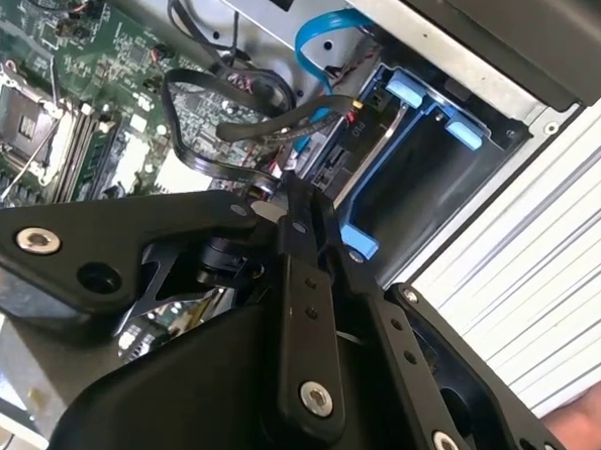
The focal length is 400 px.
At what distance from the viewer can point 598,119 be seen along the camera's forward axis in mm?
299

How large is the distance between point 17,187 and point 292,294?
17.16 inches

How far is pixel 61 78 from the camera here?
346 millimetres

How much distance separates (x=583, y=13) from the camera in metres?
0.142

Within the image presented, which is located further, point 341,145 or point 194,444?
point 341,145

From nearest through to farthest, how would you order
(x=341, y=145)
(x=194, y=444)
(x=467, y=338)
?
(x=194, y=444) < (x=341, y=145) < (x=467, y=338)

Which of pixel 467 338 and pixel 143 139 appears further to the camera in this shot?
pixel 467 338

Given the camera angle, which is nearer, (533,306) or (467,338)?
(533,306)

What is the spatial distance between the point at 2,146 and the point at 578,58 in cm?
46.6

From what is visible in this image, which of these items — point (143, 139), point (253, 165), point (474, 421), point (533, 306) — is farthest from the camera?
point (533, 306)

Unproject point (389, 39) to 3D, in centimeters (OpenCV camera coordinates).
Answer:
(3.8, -7.9, 17.0)

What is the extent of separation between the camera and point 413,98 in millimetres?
168

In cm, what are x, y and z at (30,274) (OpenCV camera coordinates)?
(-4.3, 0.8, 6.3)

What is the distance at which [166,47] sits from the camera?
0.314 meters

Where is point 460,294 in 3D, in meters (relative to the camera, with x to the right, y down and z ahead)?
(0.154, 0.067, 0.390)

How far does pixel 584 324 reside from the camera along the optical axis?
1.240 ft

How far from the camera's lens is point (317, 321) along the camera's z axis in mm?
83

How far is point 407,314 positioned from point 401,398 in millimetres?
41

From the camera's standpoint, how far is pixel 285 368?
6.8 centimetres

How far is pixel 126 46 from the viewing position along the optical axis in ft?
1.060

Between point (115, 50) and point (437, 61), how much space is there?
0.928ft

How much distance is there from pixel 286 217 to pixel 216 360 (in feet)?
0.192

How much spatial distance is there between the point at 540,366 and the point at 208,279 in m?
0.423
